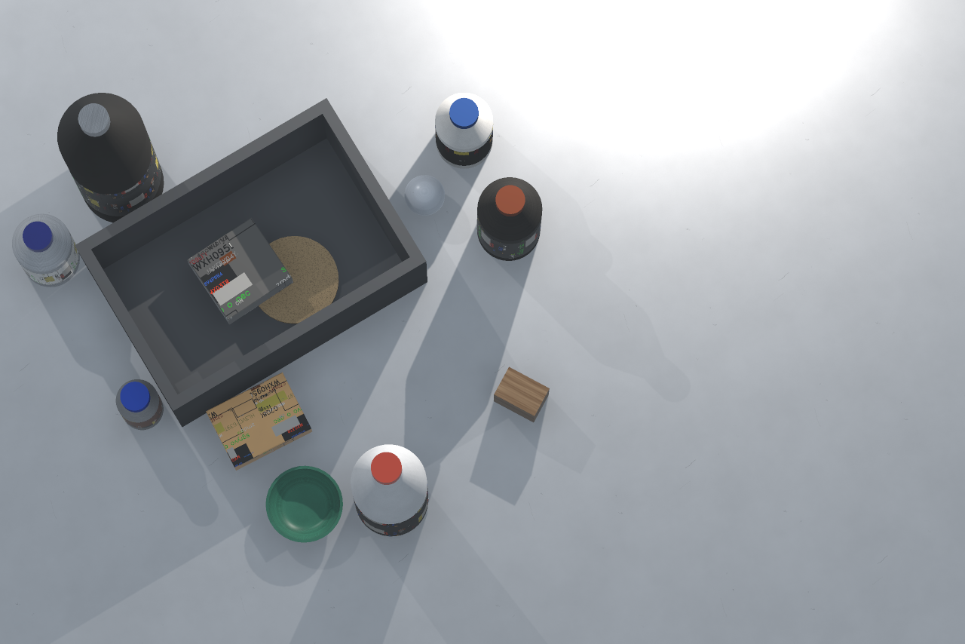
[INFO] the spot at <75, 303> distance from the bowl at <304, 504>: 1.1 feet
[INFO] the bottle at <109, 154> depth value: 12.2 feet
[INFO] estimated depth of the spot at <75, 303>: 12.9 feet
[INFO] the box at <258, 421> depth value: 12.8 feet
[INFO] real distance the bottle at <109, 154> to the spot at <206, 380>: 0.9 feet
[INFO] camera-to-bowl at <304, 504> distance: 12.8 feet
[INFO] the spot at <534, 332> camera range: 12.9 feet
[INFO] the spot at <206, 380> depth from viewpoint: 12.5 feet
